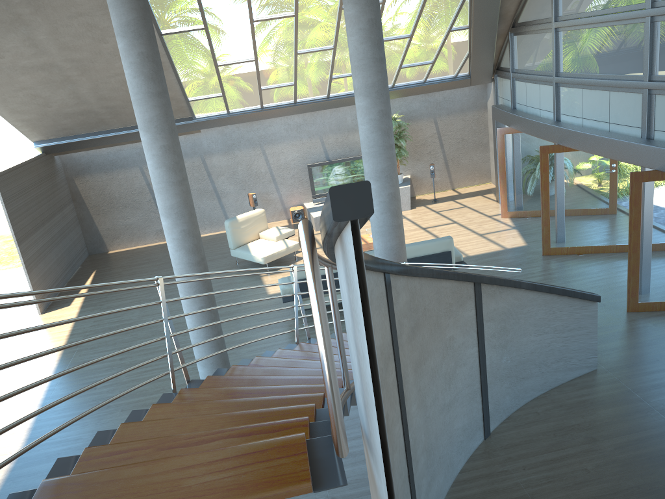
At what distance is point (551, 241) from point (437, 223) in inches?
127

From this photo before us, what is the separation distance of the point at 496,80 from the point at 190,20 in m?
7.74

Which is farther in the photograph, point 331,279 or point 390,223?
point 390,223

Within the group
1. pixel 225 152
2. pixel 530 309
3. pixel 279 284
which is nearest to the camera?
pixel 279 284

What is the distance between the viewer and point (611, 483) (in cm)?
513

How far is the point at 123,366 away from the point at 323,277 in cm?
327

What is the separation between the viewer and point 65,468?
2363mm

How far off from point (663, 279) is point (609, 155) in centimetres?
185

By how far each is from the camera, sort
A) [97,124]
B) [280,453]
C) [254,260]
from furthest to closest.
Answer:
1. [97,124]
2. [254,260]
3. [280,453]

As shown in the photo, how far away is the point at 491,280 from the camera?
216 inches

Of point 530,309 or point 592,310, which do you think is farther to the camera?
point 592,310

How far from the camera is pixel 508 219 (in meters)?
12.5

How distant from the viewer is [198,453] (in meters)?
2.10

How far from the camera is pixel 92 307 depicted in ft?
36.4

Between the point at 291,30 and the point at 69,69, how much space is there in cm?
395

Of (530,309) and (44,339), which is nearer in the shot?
(530,309)

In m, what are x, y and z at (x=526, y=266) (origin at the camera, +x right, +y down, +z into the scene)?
(3.37, 0.30, 9.97)

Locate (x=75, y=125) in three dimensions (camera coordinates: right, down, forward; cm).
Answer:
(-545, -262, 1220)

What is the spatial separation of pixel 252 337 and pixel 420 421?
4722 millimetres

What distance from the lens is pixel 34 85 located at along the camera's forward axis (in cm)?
1036

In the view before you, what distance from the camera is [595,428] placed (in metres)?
5.84

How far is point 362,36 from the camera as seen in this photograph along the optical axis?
5.94 m

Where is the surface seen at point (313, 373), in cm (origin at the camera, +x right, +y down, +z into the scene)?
(-13, 85, 397)
